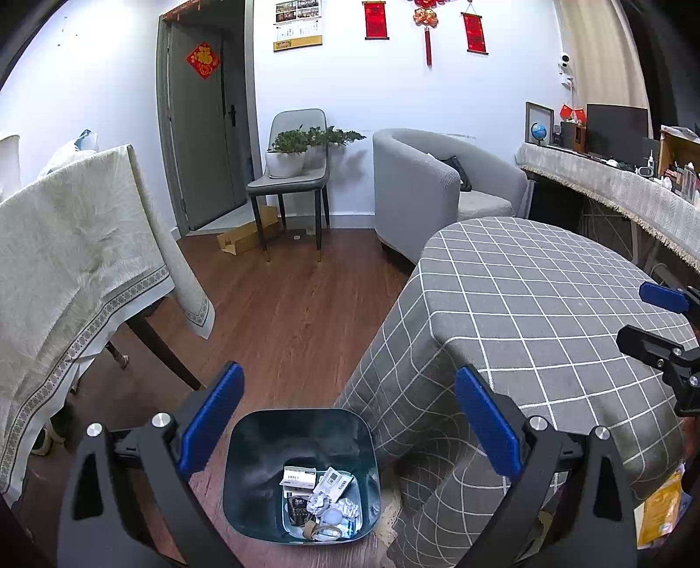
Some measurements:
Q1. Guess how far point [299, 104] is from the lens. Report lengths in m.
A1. 1.366 m.

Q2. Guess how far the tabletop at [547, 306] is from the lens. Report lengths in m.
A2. 0.217 m.

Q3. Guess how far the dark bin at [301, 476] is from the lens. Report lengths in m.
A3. 0.493 m.

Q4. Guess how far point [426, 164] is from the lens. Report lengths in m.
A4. 0.870 m.

